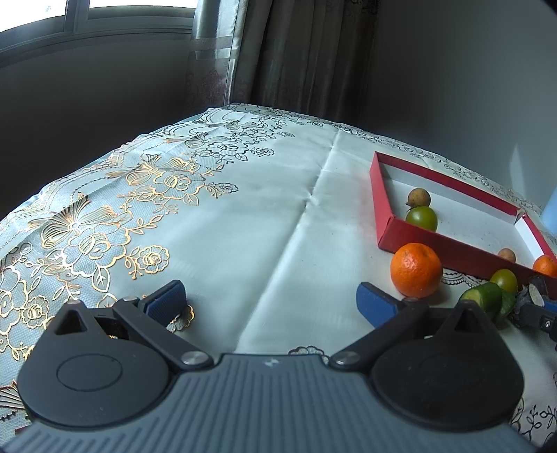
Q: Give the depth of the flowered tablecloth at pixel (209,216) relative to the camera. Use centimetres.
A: 22.3 centimetres
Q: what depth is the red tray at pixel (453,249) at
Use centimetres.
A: 19.1 centimetres
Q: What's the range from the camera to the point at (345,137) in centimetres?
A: 48.8 centimetres
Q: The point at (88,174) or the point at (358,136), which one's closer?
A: The point at (88,174)
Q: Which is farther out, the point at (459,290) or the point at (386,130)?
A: The point at (386,130)
